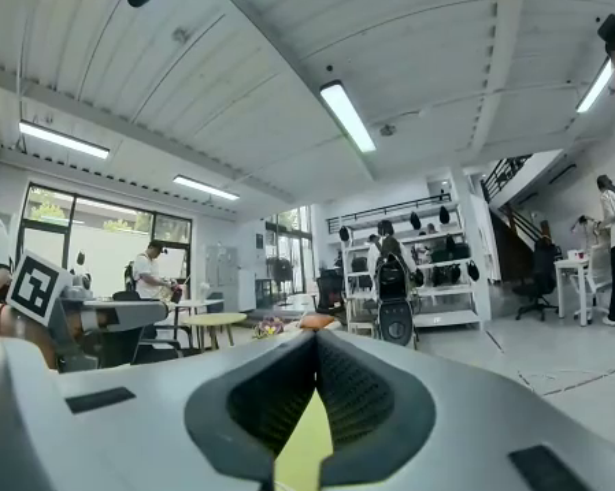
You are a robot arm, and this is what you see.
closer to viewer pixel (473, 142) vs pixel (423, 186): pixel (473, 142)
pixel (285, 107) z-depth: 2.03m
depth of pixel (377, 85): 1.76m
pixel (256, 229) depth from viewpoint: 5.81m
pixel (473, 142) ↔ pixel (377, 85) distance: 2.18m
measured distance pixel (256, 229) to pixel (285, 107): 4.11m
